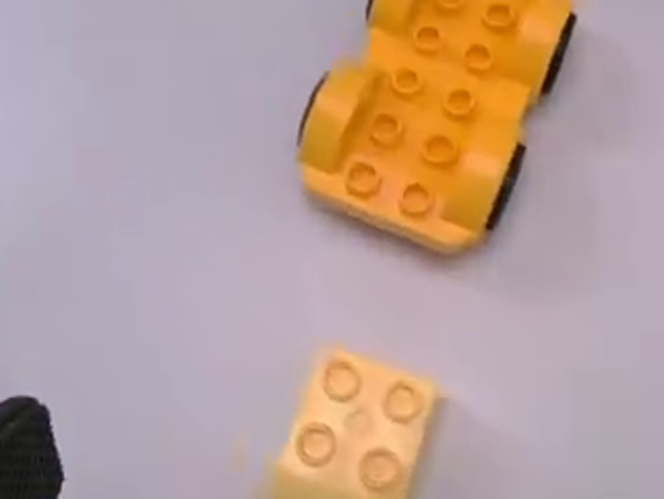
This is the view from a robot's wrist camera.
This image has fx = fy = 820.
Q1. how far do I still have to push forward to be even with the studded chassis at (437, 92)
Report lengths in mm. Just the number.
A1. 146

